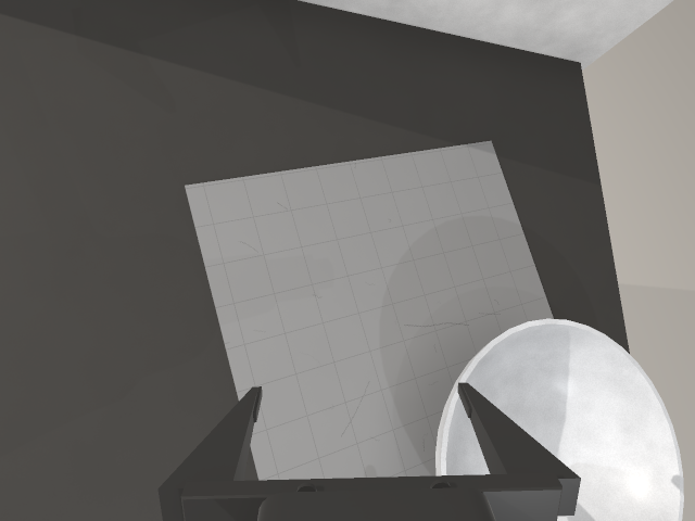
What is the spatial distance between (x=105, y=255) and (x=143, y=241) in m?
0.021

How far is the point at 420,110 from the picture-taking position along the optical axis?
0.375 m

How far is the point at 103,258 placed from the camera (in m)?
0.278

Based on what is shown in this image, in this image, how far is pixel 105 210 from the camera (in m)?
0.285

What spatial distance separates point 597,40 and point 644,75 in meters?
1.502

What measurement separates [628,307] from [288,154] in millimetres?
1341

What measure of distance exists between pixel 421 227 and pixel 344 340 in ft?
0.311

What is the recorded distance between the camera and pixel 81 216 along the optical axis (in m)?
0.280

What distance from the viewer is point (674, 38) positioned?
69.28 inches

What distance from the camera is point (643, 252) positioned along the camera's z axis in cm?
146.5

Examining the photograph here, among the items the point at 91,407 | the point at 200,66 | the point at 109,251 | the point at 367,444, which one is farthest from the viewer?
the point at 200,66

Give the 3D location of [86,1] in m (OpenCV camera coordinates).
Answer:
(-0.155, -0.154, 0.309)

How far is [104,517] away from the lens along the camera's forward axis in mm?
250

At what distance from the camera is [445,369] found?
0.330m

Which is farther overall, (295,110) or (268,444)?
(295,110)

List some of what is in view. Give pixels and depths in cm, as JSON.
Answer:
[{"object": "bowl", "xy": [575, 419], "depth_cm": 34.3}]

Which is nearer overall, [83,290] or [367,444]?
[83,290]

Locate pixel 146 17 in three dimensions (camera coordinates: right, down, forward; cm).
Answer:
(-12.4, -14.9, 32.0)
